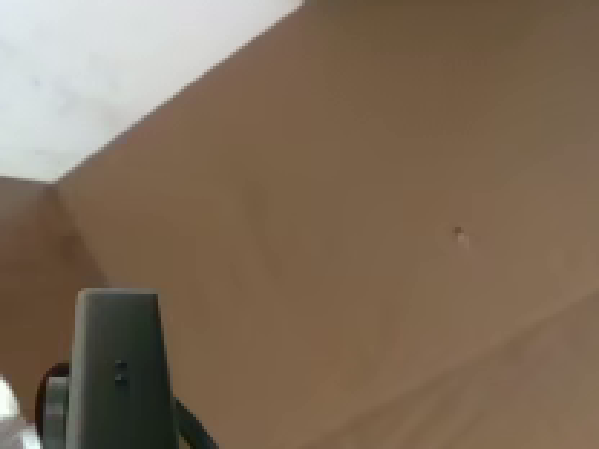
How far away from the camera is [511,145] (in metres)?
0.977

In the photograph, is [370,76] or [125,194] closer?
[370,76]

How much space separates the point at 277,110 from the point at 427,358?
30.6 centimetres

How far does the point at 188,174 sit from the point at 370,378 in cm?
30.0

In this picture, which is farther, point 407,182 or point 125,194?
point 125,194

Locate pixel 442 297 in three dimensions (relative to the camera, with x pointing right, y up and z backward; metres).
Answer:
(0.140, -0.076, -0.990)

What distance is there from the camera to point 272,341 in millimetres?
1031

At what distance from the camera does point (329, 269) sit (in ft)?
3.343

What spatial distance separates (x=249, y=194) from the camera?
104.2 cm

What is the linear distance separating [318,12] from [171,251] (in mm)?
303

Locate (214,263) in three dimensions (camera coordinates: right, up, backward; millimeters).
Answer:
(-98, -44, -1050)

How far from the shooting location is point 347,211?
101.6 centimetres

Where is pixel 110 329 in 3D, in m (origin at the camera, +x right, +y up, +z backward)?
(-0.022, -0.012, -0.105)

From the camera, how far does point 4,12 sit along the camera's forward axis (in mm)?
669

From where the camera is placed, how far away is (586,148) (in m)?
0.959

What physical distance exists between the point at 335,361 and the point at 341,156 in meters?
0.217

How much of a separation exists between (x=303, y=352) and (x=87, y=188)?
1.041 feet

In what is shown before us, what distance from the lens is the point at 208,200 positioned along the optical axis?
3.454ft

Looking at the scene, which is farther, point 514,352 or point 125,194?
point 125,194

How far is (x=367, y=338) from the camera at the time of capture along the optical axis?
100.8cm

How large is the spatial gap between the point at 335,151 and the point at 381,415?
283 millimetres
